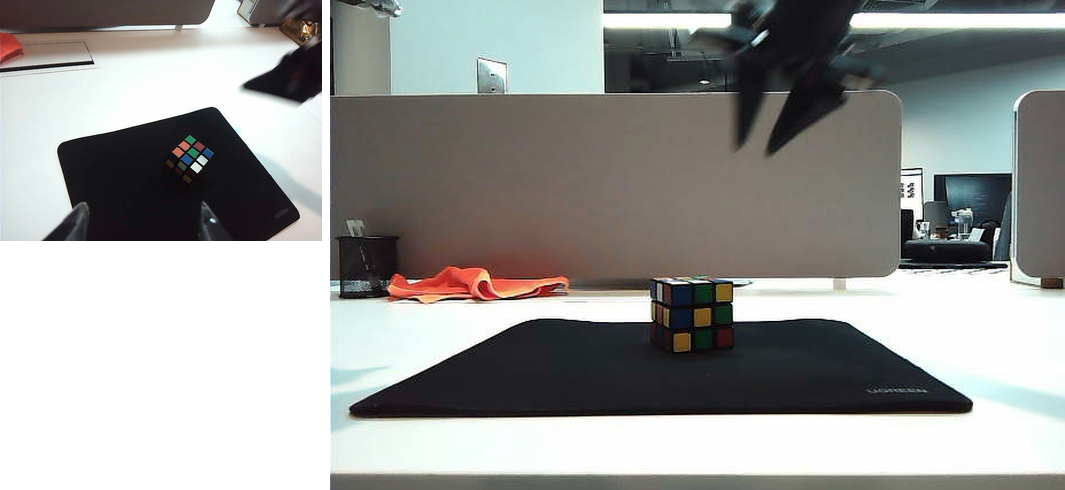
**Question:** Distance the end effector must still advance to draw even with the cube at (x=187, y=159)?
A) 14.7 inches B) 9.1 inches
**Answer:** B

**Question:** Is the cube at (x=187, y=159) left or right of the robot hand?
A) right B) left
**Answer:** A

